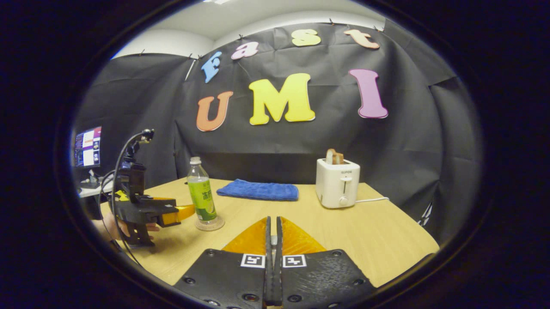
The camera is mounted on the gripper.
From the viewpoint of this photo, pixel (x=330, y=226) is 31.4 centimetres away.
In camera coordinates, pixel (x=227, y=241) has a depth of 25.6 centimetres.
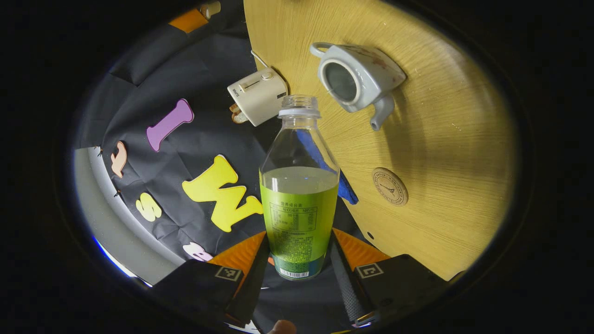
From the viewpoint of this photo, pixel (x=212, y=79) is 45.2 centimetres away.
In camera coordinates, pixel (x=337, y=123) has a depth of 28.6 centimetres.
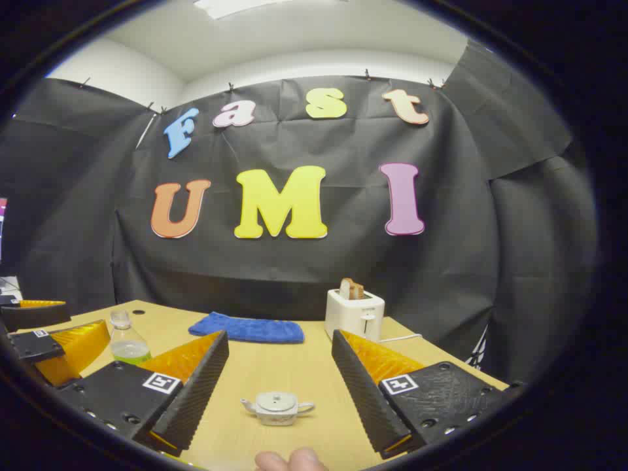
From the viewpoint of this photo, pixel (x=409, y=193) is 71.0 centimetres away.
In camera coordinates, pixel (x=325, y=297) has a depth of 73.0 centimetres.
